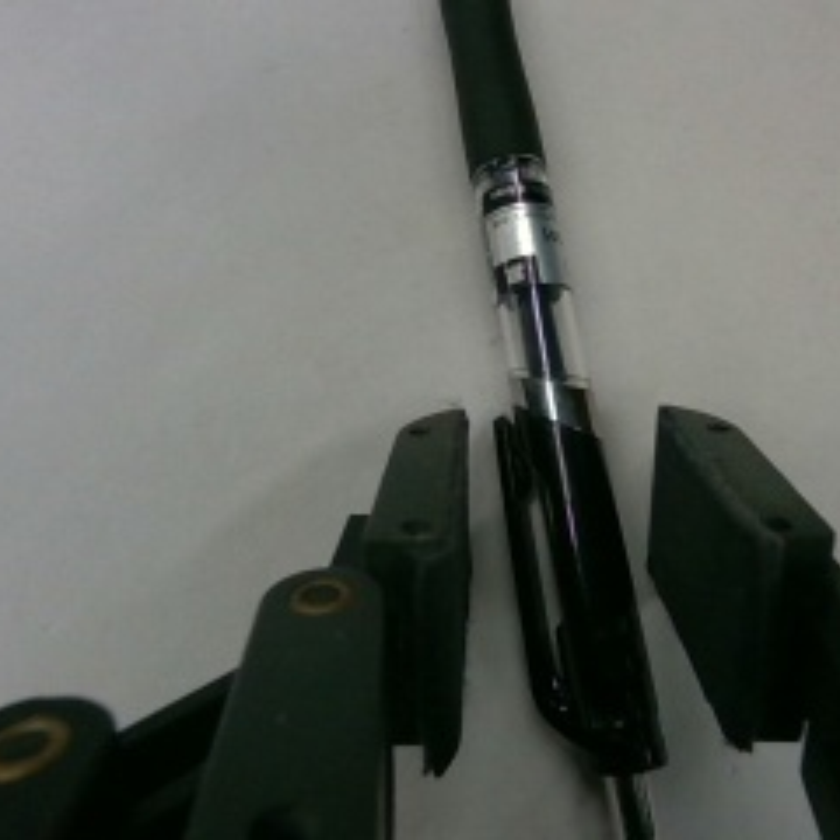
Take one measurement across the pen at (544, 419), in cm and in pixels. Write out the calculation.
Physical span ≈ 1.2 cm
Edges: (495, 429), (592, 410)
Span in the image = sqrt((592 - 495)^2 + (429 - 410)^2) = 99 px
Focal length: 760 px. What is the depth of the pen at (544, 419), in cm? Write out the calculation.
Depth = focal length * physical span / span in the image = 760 * 1.2 / 99 = 9.2 cm
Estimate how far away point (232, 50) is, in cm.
12.9
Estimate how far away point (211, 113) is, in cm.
12.7
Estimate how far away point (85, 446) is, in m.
0.114
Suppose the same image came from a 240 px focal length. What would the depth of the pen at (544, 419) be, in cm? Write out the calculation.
Depth = focal length * physical span / span in the image = 240 * 1.2 / 99 = 2.9 cm
